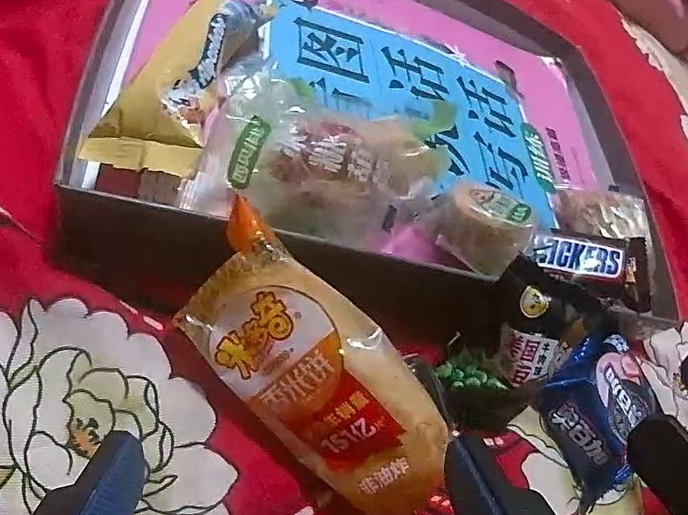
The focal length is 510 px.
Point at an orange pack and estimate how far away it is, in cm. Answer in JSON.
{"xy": [317, 392], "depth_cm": 12.9}
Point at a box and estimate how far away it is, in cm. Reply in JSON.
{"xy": [112, 71], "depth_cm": 16.8}
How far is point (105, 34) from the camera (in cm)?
14.7
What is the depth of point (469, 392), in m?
0.175
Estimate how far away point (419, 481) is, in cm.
12.9
